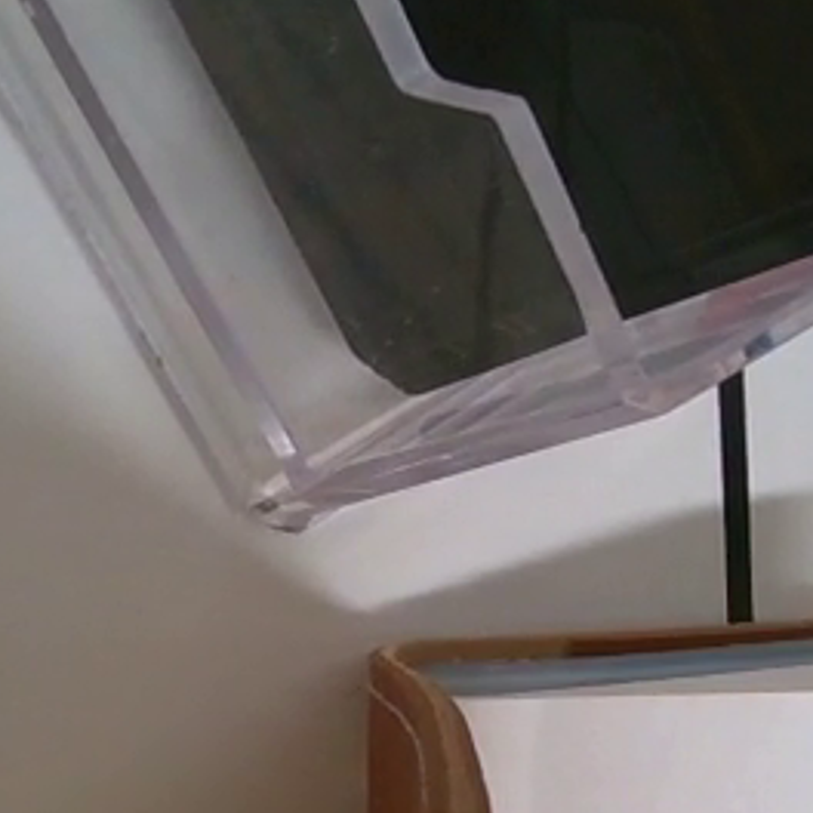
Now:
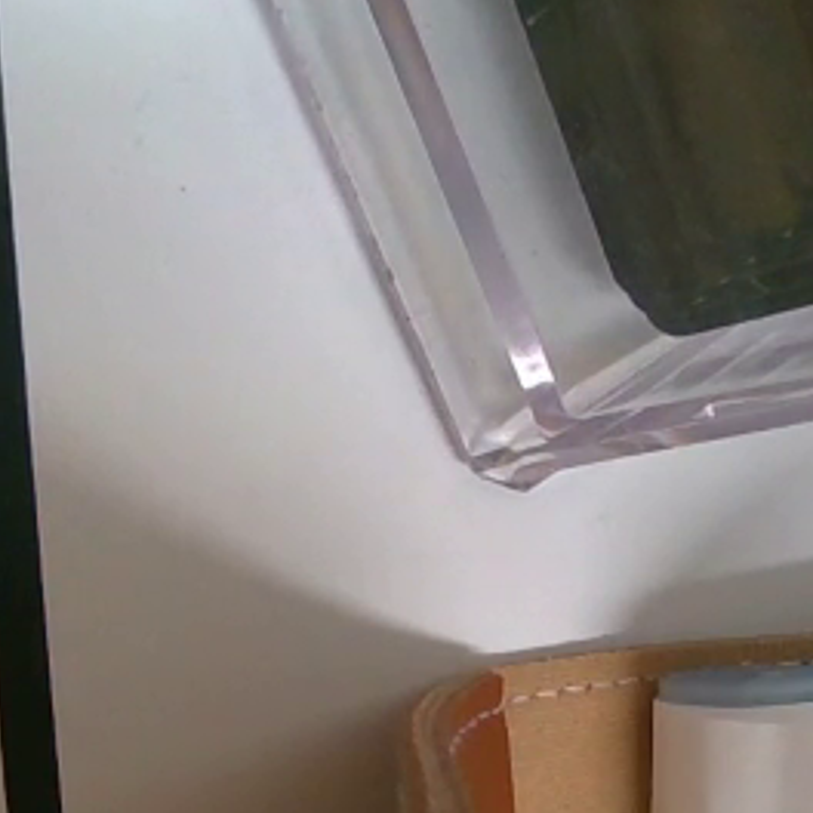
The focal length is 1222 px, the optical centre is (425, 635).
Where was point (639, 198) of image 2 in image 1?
[349, 284]
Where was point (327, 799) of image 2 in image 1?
[131, 798]
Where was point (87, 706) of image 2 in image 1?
out of view
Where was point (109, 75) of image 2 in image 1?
out of view
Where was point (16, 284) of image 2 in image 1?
out of view
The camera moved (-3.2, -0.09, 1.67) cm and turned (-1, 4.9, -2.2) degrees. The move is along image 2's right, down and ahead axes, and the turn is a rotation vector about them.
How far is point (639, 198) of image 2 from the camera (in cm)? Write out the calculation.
In image 1: (349, 284)
Lens distortion: small
Corrected for the turn = (349, 284) rotated by (1, -4.9, 2.2) degrees = (257, 253)
Disparity in x = 257 − 639 = -382 px
Pixels from centre = 257 − 425 = -168 px
Depth = (focal length × move right − pixels from centre × move ahead) ÷ disparity = (1222 × (-3.2) − (-168) × 1.67) ÷ (-382) = (-3910.4 − (-280.56)) ÷ (-382) = -3629.84 ÷ (-382) = 9.5 cm
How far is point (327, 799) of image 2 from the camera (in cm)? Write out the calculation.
In image 1: (131, 798)
Lens distortion: small
Corrected for the turn = (131, 798) rotated by (1, -4.9, 2.2) degrees = (13, 766)
Disparity in x = 13 − 327 = -314 px
Pixels from centre = 13 − 425 = -412 px
Depth = (focal length × move right − pixels from centre × move ahead) ÷ disparity = (1222 × (-3.2) − (-412) × 1.67) ÷ (-314) = (-3910.4 − (-688.04)) ÷ (-314) = -3222.36 ÷ (-314) = 10.3 cm
